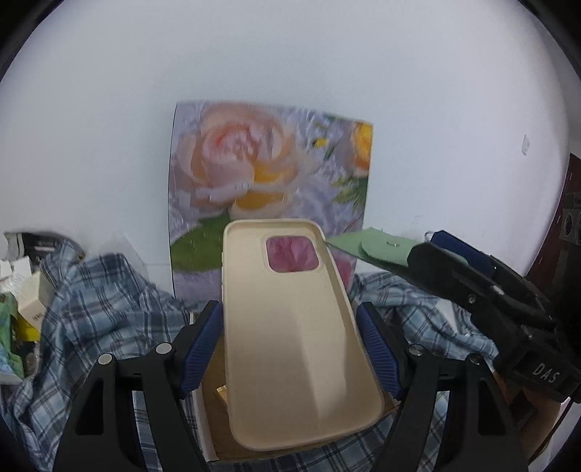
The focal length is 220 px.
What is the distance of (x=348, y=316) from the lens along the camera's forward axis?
0.389ft

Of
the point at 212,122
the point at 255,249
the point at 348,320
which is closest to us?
the point at 348,320

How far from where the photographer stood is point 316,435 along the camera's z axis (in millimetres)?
76

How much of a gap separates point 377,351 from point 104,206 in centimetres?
43.8

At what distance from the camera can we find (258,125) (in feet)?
0.88

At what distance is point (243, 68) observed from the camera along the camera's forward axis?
251 mm

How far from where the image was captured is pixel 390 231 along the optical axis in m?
0.50

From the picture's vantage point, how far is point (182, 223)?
28.4cm

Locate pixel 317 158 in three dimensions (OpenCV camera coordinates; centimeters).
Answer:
(3.9, -12.3, 30.0)

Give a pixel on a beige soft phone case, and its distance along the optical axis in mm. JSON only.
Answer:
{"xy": [294, 334], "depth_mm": 113}

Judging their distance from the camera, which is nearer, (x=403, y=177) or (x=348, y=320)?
(x=348, y=320)

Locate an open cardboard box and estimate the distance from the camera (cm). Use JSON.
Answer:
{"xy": [211, 410], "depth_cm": 18.3}

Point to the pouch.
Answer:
[374, 247]

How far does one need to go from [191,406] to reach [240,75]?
0.45m

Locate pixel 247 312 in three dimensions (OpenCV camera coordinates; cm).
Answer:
(-2.4, 3.8, 11.9)

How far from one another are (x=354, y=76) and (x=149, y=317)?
1.579 ft

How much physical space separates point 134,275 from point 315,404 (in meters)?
0.32

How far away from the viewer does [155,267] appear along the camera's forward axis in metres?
0.38

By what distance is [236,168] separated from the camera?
28.0 centimetres

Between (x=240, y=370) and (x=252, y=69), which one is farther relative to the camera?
(x=252, y=69)
